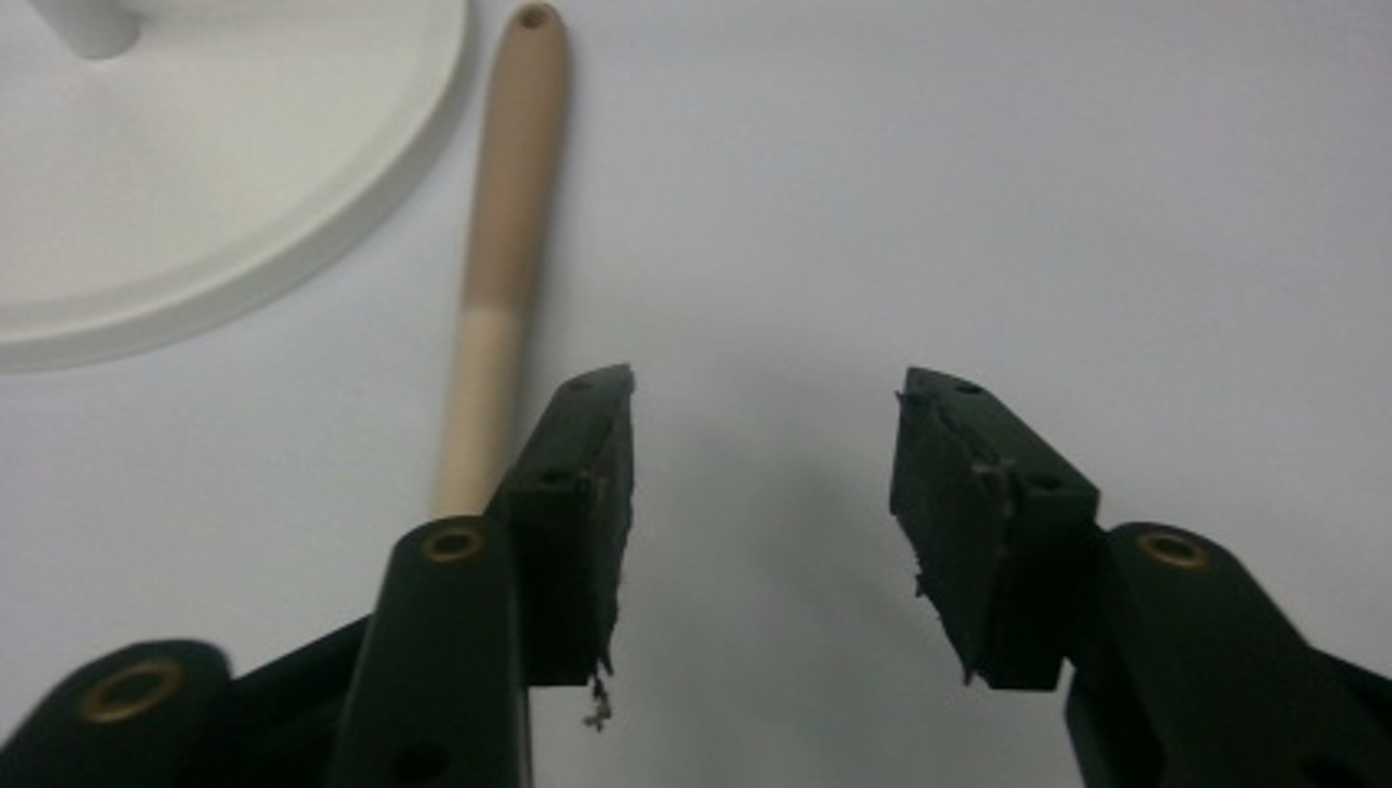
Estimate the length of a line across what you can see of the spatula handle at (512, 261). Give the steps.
Real span ≈ 1.7 cm
Endpoints: (467, 254), (539, 265)
Span in pixels = √((539 - 467)² + (265 - 254)²) = 73 px
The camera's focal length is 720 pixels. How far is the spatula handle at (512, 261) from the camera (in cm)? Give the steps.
Distance from the camera = focal length × real span / span in pixels = 720 × 1.7 / 73 = 16.8 cm
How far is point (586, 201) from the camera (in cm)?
20.0
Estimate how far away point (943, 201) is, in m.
0.204
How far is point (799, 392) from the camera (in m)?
0.178
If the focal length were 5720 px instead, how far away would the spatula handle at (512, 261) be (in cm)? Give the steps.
Distance from the camera = focal length × real span / span in pixels = 5720 × 1.7 / 73 = 133.2 cm
